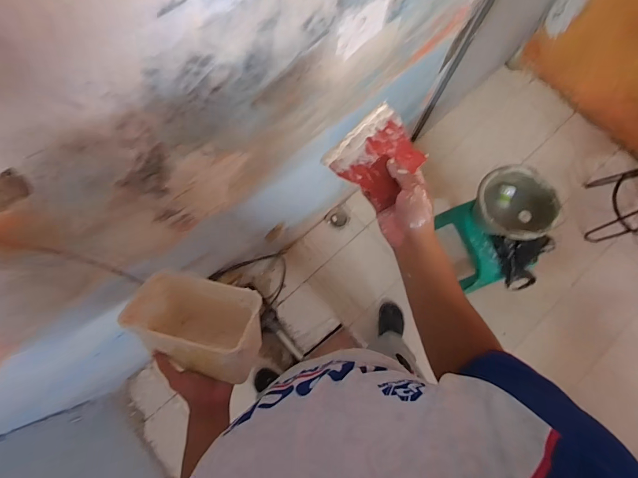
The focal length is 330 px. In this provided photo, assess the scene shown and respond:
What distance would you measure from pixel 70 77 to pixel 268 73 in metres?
0.300

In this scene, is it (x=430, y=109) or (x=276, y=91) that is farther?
(x=430, y=109)

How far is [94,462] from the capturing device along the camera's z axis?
124.9 centimetres

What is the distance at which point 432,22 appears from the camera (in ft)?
2.818

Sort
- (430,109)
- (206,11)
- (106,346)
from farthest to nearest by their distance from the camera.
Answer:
(430,109), (106,346), (206,11)

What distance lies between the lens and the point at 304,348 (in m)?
1.593

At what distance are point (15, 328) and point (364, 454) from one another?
2.388 ft

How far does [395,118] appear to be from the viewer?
0.482 metres

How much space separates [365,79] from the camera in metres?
0.835

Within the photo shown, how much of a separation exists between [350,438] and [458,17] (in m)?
1.119

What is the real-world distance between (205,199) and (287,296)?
3.059ft

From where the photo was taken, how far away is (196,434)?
1.722 ft

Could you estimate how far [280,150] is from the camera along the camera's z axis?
0.818 metres

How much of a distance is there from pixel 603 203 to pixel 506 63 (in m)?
0.922

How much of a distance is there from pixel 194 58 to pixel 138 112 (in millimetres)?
101

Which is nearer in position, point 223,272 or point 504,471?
point 504,471

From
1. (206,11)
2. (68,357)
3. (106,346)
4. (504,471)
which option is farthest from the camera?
(106,346)

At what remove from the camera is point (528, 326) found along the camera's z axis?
154.8 centimetres

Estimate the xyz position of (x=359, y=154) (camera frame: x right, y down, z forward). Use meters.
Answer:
(0.059, -0.123, 0.478)

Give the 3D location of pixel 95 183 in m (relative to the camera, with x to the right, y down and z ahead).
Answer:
(-0.327, -0.082, 0.481)

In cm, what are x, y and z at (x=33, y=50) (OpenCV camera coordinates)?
(-25.8, -17.0, 29.7)

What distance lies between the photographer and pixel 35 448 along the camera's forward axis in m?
1.095

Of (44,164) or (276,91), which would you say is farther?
(276,91)
